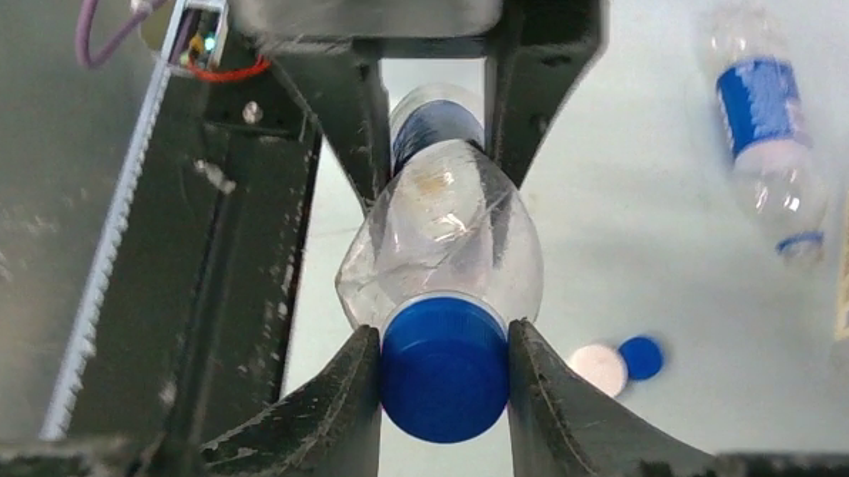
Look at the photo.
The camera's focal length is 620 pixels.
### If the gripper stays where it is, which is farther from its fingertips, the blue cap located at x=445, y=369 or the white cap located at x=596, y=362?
white cap

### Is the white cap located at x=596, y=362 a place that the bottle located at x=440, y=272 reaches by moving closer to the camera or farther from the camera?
farther

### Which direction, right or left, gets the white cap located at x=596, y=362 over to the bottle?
left

